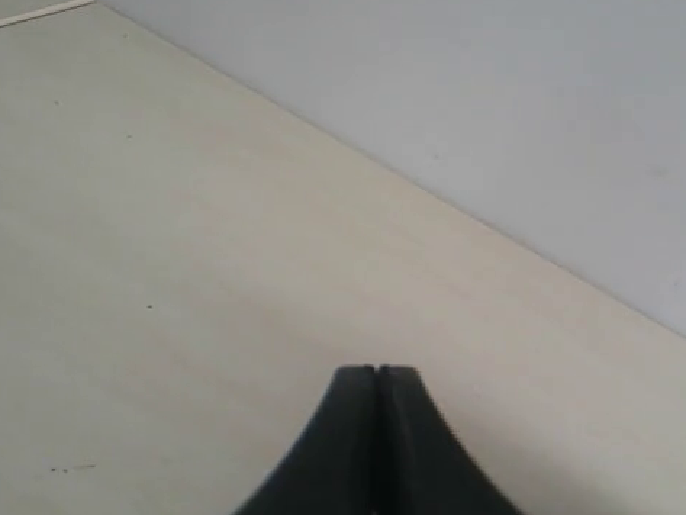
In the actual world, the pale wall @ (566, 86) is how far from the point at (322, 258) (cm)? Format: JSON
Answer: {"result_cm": 25.7}
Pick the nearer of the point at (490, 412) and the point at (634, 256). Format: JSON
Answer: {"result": "point at (490, 412)"}
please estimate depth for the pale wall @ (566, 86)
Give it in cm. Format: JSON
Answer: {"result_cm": 58.3}
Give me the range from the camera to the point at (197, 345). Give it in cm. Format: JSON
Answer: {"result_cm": 39.5}
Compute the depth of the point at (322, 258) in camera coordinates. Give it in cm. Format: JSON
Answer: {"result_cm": 50.8}
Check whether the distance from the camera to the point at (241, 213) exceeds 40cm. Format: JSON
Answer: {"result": true}
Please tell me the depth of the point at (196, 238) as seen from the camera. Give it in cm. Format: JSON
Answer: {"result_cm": 46.5}
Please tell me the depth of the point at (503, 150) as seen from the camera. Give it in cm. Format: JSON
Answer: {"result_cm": 62.8}
